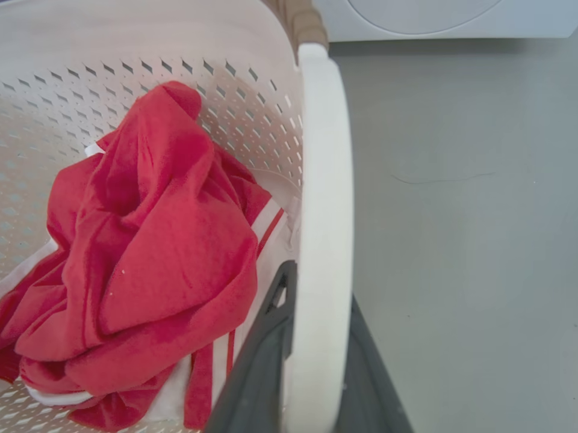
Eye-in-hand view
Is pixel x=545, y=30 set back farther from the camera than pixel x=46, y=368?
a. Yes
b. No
a.
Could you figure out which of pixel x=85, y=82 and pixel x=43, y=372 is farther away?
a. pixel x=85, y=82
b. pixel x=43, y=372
a.
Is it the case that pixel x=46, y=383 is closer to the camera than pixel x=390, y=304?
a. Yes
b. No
a.
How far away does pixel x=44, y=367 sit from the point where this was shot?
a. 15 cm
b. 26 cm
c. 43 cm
a.
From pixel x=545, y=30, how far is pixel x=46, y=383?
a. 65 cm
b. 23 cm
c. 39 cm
c.
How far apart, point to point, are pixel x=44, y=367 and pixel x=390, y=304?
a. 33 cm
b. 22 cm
b.
